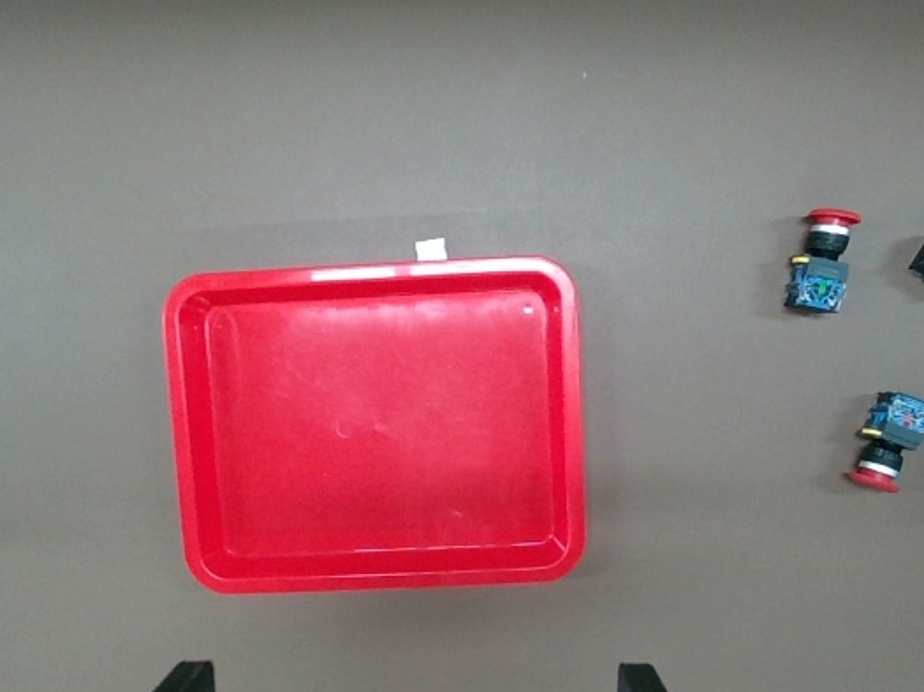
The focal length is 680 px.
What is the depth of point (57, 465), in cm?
59.0
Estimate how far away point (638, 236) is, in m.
0.557
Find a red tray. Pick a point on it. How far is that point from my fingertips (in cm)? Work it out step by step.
Where the fingertips would meet: at (418, 677), depth ~ 16.4 cm
Red tray: at (379, 416), depth ~ 57.7 cm
Ahead = object depth - fingertip depth = 57.7 - 16.4 = 41.3 cm
Right of the fingertips ~ -5.9 cm
Down from the fingertips ~ -6.5 cm
Straight-line distance = sqrt(ahead**2 + right**2 + down**2) = sqrt(41.3**2 + (-5.9)**2 + (-6.5)**2) = 42.2 cm
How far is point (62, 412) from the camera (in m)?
0.585
